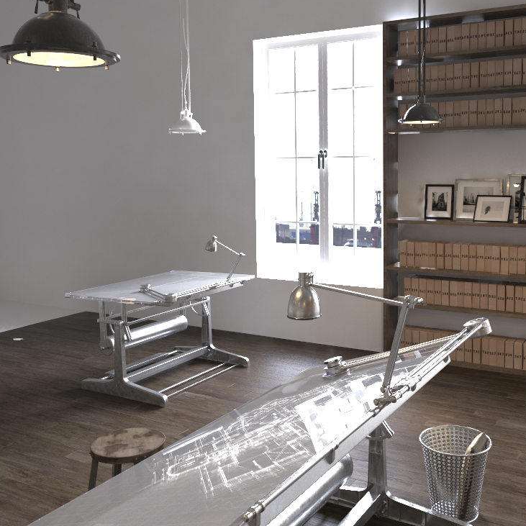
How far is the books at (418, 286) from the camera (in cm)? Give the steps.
Edge pixels: (416, 277), (417, 296)
Real span ≈ 17.7 cm
Span in pixels = √((417 − 416)² + (296 − 277)²) = 19 px
Focal length ≈ 640 px
Distance = focal length × real span ÷ span in pixels = 640 × 17.7 ÷ 19 = 596.2 cm
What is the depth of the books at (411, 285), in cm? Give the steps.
Edge pixels: (415, 276), (415, 296)
Real span ≈ 18.6 cm
Span in pixels = 296 − 276 = 20 px
Distance = focal length × real span ÷ span in pixels = 640 × 18.6 ÷ 20 = 595.2 cm
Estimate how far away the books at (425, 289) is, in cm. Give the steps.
Edge pixels: (426, 278), (426, 303)
Real span ≈ 22.9 cm
Span in pixels = 303 − 278 = 25 px
Distance = focal length × real span ÷ span in pixels = 640 × 22.9 ÷ 25 = 586.2 cm
